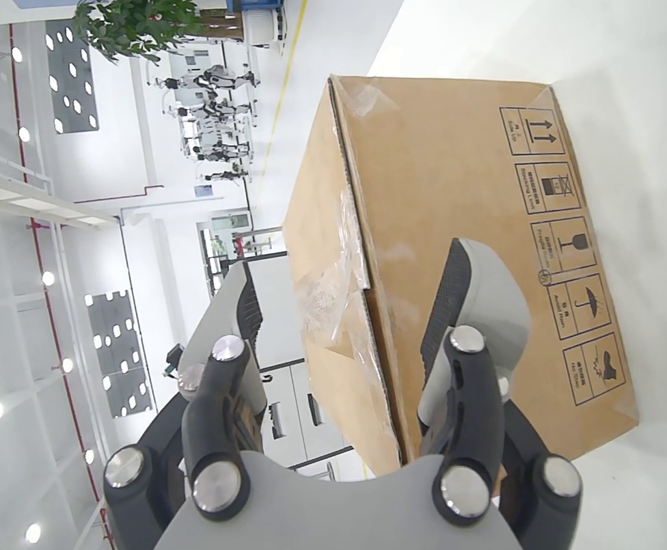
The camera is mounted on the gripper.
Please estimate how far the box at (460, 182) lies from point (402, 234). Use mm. 54
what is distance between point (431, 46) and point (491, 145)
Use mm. 210
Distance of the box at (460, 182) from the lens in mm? 202
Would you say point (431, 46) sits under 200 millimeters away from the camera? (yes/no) no
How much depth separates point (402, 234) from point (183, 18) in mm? 2482
